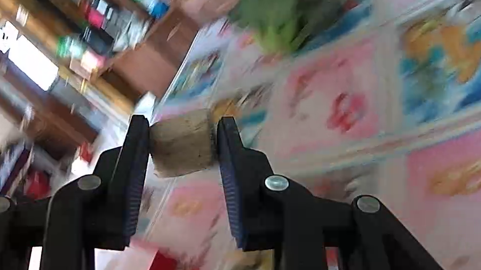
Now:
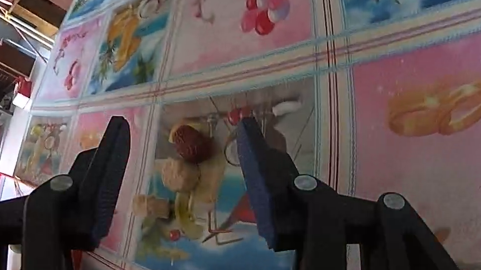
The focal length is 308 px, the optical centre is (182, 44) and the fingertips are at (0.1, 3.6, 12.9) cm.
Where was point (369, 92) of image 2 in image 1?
[415, 171]
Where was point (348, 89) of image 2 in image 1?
[401, 170]
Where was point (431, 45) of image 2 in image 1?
[460, 134]
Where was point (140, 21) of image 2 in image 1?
[240, 114]
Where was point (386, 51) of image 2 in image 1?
[430, 141]
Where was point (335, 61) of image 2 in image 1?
[394, 150]
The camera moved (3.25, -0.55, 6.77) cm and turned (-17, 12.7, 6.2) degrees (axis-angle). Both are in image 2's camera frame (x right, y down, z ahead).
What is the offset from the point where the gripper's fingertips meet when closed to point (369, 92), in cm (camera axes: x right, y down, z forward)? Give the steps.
In image 1: (415, 171)
Lens distortion: too large to triangulate
Depth: about 12.6 cm
Right of the camera: about 8.9 cm
Down from the camera: about 2.3 cm
Offset = (right, down, depth) - fingertips = (8.9, 2.3, 12.6) - (0.1, 3.6, 12.9) = (8.8, -1.3, -0.3) cm
Between the fingers? no
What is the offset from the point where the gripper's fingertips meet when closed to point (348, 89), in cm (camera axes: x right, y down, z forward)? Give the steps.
In image 1: (401, 170)
Lens distortion: too large to triangulate
Depth: about 13.5 cm
Right of the camera: about 8.1 cm
Down from the camera: about 2.2 cm
Offset = (right, down, depth) - fingertips = (8.1, 2.2, 13.5) - (0.1, 3.6, 12.9) = (8.0, -1.4, 0.6) cm
Between the fingers? no
